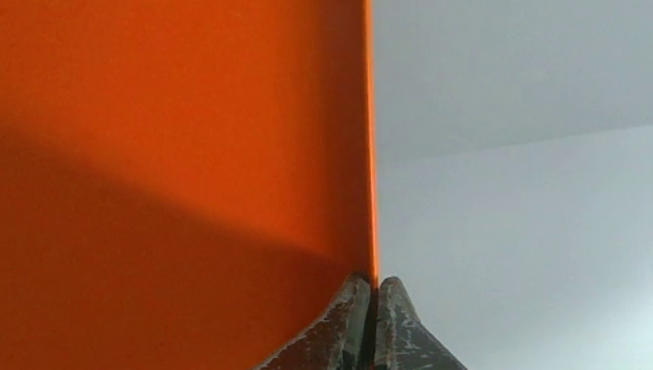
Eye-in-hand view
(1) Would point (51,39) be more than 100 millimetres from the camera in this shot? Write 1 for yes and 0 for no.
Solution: 1
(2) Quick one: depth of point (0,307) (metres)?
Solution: about 0.165 metres
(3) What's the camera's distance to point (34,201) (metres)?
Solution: about 0.164 metres
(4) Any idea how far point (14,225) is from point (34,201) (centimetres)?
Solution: about 0.9 centimetres
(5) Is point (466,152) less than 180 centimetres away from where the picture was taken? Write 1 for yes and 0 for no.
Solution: 1
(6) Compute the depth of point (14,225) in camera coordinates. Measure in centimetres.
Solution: about 16.5 centimetres
